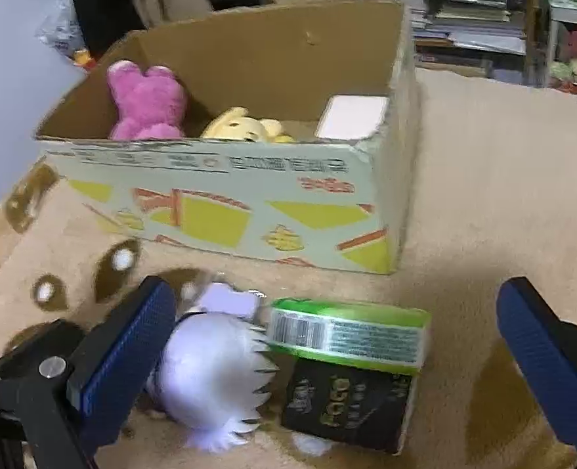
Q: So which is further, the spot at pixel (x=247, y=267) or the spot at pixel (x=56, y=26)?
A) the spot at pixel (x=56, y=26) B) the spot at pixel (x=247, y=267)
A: A) the spot at pixel (x=56, y=26)
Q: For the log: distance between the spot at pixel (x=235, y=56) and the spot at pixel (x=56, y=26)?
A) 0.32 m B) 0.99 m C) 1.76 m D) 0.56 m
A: B) 0.99 m
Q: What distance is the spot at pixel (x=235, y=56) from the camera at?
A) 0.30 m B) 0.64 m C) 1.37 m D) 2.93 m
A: A) 0.30 m
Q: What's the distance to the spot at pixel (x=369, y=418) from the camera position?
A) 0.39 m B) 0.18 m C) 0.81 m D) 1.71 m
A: B) 0.18 m
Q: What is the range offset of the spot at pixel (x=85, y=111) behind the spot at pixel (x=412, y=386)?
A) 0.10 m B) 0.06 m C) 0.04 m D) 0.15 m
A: A) 0.10 m
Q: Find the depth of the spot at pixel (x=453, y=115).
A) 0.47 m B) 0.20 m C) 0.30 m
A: C) 0.30 m
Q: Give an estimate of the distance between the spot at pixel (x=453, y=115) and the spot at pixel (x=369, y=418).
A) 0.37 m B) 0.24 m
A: B) 0.24 m
